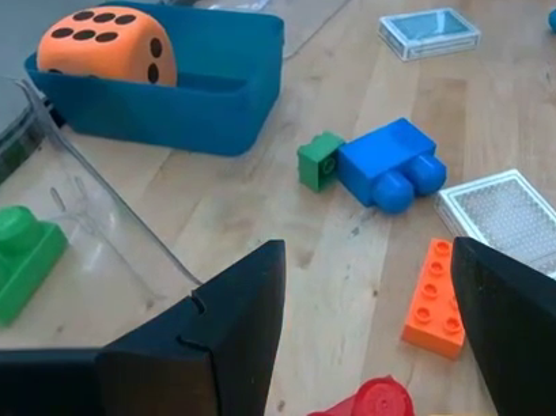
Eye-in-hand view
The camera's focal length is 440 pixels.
<question>If the robot finishes with the orange die at pixel (106, 42) and moves on to the orange brick at pixel (432, 332), is its sideways motion in the image to the left or right?</question>
<answer>right</answer>
<question>Suppose the image is cut in two down the middle and only the right piece is saved. Is the blue brick at pixel (390, 169) in the saved piece?</question>
<answer>yes</answer>
<question>After applying np.flipud to the image, which would appear lower, the blue brick at pixel (390, 169) or the orange brick at pixel (432, 332)?</question>
<answer>the blue brick</answer>
<question>If the photo is revealed on screen with a downward wipe, which of the orange die at pixel (106, 42) or the orange brick at pixel (432, 332) shows up first?</question>
<answer>the orange die</answer>
